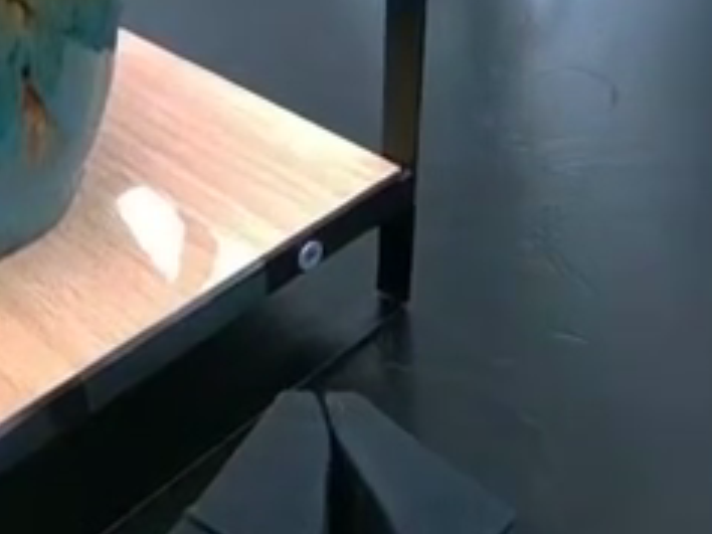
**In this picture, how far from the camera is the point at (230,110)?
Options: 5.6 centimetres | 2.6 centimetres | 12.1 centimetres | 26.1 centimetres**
26.1 centimetres

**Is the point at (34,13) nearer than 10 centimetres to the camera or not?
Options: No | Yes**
No

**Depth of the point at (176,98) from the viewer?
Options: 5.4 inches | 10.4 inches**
10.4 inches

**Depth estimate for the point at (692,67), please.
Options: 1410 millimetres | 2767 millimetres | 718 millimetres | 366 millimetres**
366 millimetres

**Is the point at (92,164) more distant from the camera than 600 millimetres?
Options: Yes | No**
No

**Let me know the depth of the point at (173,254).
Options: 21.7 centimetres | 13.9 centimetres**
21.7 centimetres

